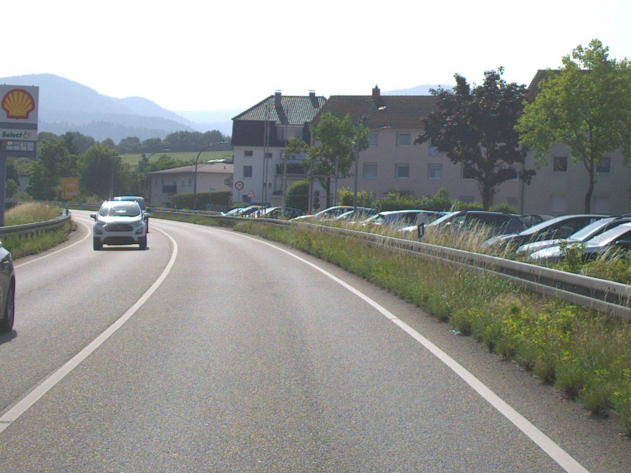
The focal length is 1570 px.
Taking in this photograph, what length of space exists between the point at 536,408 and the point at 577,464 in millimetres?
2501

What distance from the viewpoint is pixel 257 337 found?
1854 cm

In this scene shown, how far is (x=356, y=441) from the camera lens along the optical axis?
34.1ft

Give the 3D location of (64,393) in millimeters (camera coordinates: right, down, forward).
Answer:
(-2048, 1277, 12830)

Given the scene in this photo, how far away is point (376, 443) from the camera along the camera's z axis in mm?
10224

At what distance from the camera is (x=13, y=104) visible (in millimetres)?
75087

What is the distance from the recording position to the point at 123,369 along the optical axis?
48.5 ft

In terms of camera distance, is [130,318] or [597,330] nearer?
[597,330]

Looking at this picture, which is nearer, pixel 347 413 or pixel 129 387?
pixel 347 413

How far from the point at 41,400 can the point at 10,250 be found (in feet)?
18.0

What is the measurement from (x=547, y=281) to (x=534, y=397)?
18.7ft

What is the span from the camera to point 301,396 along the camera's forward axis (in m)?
12.8

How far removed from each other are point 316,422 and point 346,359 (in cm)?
457

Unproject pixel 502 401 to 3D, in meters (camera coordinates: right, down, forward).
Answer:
(1.48, 1.30, 12.44)

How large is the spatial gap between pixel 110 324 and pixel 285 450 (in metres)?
10.5

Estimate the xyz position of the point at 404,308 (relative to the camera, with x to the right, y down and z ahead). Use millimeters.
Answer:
(1331, 1068, 23605)

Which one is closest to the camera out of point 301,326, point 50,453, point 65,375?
point 50,453

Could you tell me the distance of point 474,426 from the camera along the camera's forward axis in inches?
439

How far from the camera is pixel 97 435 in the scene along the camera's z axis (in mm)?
10582

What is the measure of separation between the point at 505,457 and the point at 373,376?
4.69 metres

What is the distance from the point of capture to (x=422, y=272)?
26456 mm

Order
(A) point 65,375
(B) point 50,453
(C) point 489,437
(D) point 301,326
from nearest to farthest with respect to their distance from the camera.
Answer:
(B) point 50,453 → (C) point 489,437 → (A) point 65,375 → (D) point 301,326
